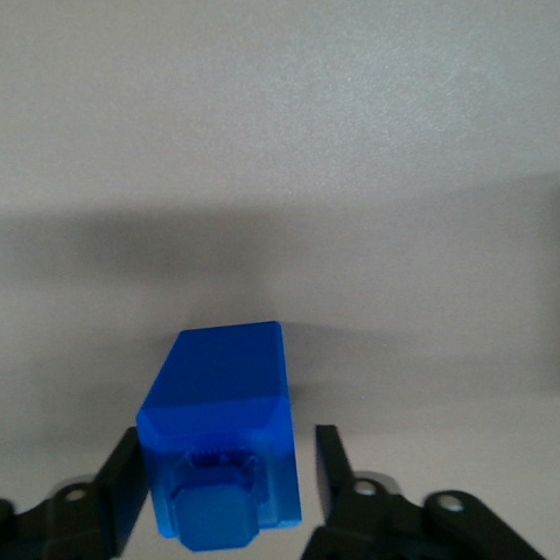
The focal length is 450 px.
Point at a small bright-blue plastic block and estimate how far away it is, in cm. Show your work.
Pixel: (214, 417)
Edge pixels: (143, 446), (292, 430)
Apparent size = sqrt((292 - 143)^2 + (446 - 430)^2) = 150 px
Real size: about 4.3 cm
Distance = focal length * real size / apparent size = 450 * 4.3 / 150 = 12.9 cm
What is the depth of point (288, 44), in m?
0.17
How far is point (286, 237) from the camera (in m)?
0.19
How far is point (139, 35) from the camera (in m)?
0.17
